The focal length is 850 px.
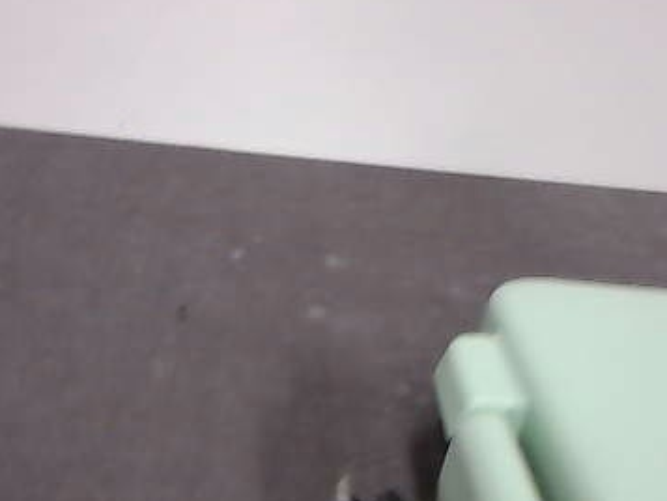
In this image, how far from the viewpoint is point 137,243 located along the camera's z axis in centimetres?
54.3

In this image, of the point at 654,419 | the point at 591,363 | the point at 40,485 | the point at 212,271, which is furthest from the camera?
the point at 212,271

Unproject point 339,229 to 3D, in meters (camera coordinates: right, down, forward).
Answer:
(0.004, -0.015, 0.602)

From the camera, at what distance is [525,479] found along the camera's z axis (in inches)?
10.34

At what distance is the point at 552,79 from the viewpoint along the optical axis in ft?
2.353

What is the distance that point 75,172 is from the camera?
0.634 meters

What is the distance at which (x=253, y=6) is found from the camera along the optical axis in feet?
2.199

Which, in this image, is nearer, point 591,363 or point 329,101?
point 591,363

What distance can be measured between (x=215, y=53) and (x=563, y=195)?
12.12 inches

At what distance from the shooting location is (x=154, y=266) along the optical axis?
0.518 metres

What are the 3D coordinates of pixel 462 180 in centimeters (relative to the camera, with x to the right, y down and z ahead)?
(11.0, -5.9, 72.3)

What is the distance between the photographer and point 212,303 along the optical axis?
48.6 cm

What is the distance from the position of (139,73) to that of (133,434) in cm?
38.8

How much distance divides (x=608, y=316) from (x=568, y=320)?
0.019 meters

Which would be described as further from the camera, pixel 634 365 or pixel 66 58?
pixel 66 58

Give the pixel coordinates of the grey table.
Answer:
[38,391]

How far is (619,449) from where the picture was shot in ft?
0.850

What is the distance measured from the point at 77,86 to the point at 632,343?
0.511 meters
